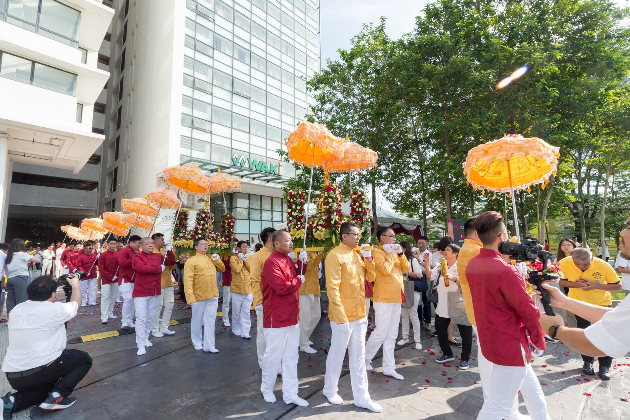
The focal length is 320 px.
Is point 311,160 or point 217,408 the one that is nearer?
point 217,408

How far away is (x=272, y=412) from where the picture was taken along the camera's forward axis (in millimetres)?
3619

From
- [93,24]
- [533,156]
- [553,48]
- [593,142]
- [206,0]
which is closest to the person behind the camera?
[533,156]

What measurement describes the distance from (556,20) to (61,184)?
33.6 m

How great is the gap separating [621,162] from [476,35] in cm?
1090

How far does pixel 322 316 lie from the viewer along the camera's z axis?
8.75 meters

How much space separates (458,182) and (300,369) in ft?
33.5

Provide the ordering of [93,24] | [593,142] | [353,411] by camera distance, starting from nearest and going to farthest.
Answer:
[353,411] < [593,142] < [93,24]

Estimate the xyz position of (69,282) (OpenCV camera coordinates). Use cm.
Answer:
(-314, 93, 405)

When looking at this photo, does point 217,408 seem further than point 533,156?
No

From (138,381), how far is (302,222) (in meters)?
3.36

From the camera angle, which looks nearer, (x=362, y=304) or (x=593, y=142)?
(x=362, y=304)

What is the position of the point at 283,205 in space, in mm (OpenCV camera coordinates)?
(-2667, -381, 26641)

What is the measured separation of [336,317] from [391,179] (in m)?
10.7

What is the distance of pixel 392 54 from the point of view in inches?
464

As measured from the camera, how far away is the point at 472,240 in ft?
12.8

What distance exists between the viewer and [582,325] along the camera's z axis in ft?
16.2

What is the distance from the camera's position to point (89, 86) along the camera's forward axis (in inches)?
571

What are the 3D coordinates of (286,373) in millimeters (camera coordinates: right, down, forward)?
(-345, 2002, 3875)

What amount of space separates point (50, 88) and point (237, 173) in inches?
409

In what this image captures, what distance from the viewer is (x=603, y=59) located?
9.36m

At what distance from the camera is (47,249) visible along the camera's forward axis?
58.4ft

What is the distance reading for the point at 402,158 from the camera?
531 inches
